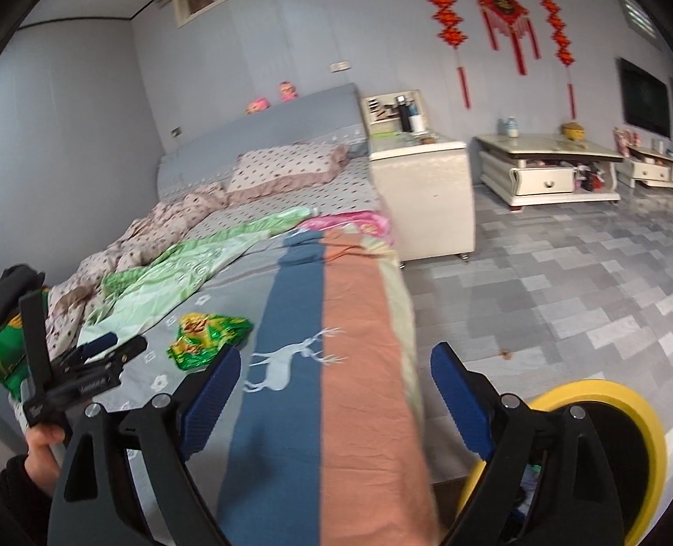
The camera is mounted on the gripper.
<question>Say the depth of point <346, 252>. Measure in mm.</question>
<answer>around 607 mm</answer>
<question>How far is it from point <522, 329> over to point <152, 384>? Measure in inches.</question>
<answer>around 46.8 in</answer>
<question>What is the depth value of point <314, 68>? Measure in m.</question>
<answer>around 1.743 m</answer>
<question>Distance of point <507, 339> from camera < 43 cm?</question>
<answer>no</answer>
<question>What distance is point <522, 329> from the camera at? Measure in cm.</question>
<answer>around 85.1 cm</answer>
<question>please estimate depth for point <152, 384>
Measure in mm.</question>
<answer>around 426 mm</answer>
